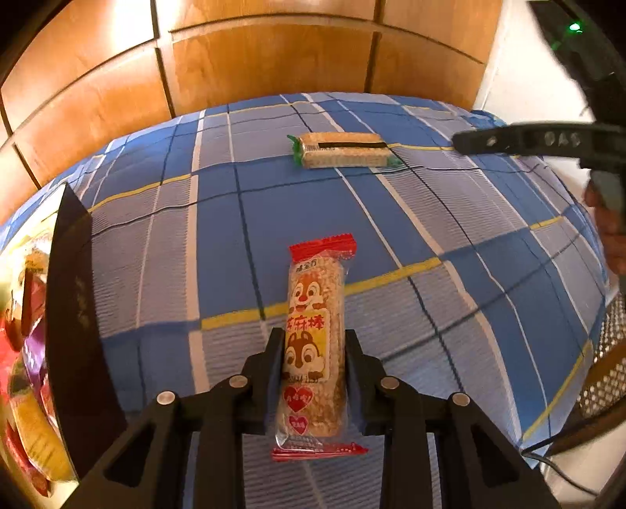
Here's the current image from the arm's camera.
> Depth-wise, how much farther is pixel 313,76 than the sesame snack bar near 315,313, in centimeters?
23.3 cm.
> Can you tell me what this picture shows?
A black gripper is positioned around a wrapped snack bar on a table with a plaid cloth, with another wrapped bar farther back and a box of colourful packets at the left.
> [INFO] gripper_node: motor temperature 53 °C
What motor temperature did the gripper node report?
The gripper node reported a motor temperature of 53 °C.
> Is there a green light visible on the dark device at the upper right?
Yes, a small green light is glowing on it.
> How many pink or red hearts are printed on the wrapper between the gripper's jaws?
Two hearts.
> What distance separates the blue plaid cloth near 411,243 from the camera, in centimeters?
16.7 cm.
